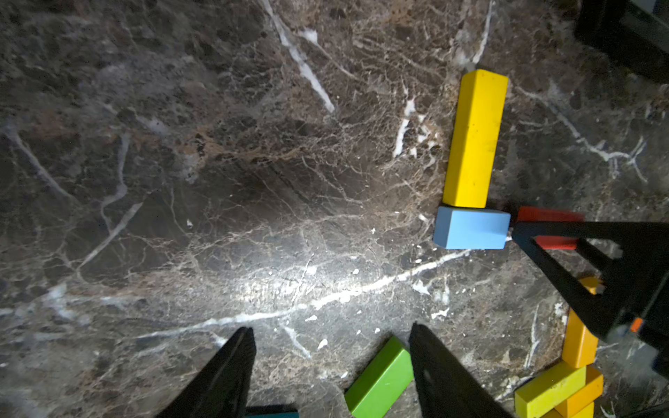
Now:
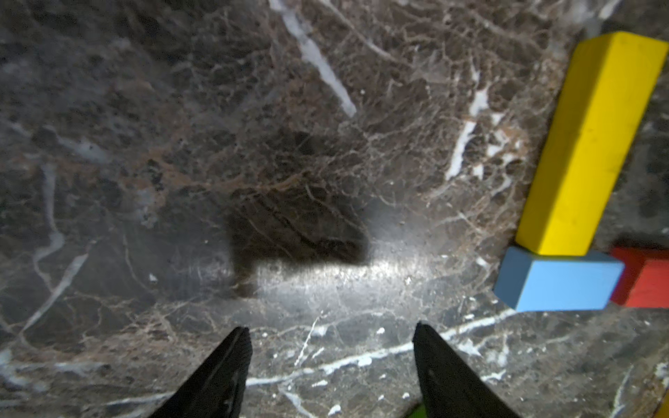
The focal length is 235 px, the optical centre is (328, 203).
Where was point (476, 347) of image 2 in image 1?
[425, 287]
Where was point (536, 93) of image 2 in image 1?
[443, 103]
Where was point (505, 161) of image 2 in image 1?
[429, 146]
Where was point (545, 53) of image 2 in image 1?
[445, 80]
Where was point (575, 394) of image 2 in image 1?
[502, 330]
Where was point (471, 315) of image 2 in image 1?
[420, 259]
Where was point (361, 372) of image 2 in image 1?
[343, 308]
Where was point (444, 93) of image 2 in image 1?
[388, 100]
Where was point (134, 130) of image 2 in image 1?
[189, 113]
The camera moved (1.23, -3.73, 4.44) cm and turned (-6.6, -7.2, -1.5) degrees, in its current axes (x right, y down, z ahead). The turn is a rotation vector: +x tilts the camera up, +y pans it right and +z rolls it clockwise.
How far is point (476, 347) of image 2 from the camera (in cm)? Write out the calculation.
Same point in image 1: (425, 287)
Lens distortion: small, but non-square pixels can throw off triangulation
Depth ≈ 14.2 cm
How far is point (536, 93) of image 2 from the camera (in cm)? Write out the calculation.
Same point in image 1: (443, 103)
Lens distortion: small, but non-square pixels can throw off triangulation
Depth ≈ 10.5 cm
